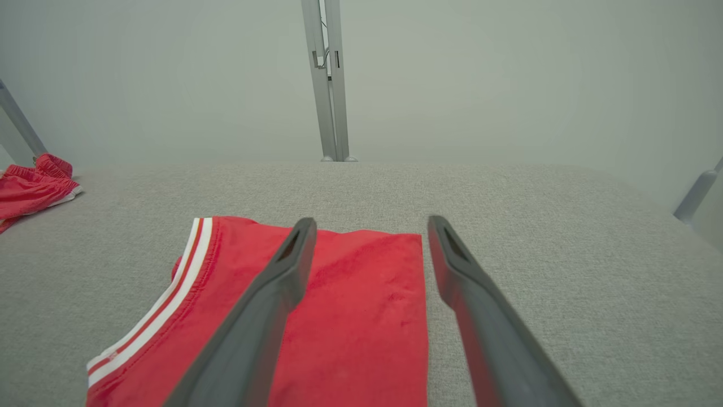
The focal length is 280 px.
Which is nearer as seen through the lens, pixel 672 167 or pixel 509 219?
pixel 509 219

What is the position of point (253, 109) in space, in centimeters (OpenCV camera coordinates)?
(-28.4, -24.6, 73.7)

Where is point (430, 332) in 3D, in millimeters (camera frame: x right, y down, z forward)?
(53, 99, 213)

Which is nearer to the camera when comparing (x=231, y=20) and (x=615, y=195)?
(x=615, y=195)

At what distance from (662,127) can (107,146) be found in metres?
1.541

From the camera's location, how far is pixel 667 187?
0.715m

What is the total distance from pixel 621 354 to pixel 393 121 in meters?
0.614

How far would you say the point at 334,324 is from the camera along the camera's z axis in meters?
0.187

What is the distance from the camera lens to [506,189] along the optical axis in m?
0.380

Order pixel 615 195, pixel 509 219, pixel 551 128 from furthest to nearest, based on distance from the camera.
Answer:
pixel 551 128 > pixel 615 195 > pixel 509 219

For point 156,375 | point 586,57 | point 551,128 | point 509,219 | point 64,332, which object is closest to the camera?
point 156,375

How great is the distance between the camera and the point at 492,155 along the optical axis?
721 mm

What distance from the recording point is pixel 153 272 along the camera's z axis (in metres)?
0.270

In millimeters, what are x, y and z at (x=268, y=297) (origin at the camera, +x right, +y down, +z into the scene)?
(-25, 25, 74)

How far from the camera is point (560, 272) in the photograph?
0.840 ft

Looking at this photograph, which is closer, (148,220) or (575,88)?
(148,220)

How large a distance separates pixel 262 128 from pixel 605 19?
0.813m

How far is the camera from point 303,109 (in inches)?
28.38

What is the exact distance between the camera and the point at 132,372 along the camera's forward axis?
0.175 metres

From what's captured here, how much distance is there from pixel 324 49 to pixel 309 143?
240 millimetres

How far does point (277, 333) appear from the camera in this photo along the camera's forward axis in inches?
2.84

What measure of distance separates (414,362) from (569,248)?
21.9 centimetres

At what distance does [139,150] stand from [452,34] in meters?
0.946
